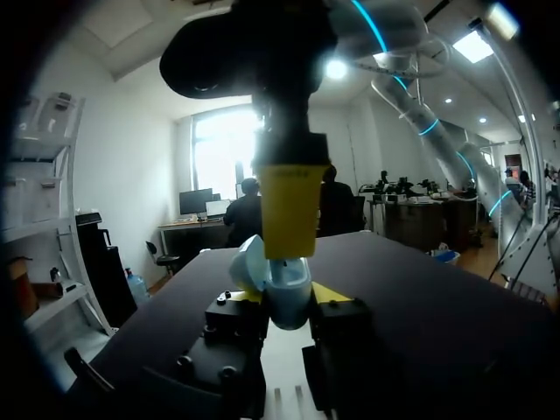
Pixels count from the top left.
distance from the spot at <403, 208> to the spot at <195, 213> (meters): 2.63
the spot at <187, 309> depth value (meters): 0.27
the spot at <143, 197> to the spot at <183, 146> dist (meters): 1.20
d(the spot at <162, 179>, the spot at <187, 309>) (meters): 2.57
more distant of the spot at <195, 213> / the spot at <437, 288>: spot at <195, 213>
farther from viewpoint the spot at <183, 146> vs the spot at <143, 197>: spot at <183, 146>
the spot at <403, 208> depth value (meters): 1.66
sensor-to-spot at <162, 179> distance (meters): 2.15
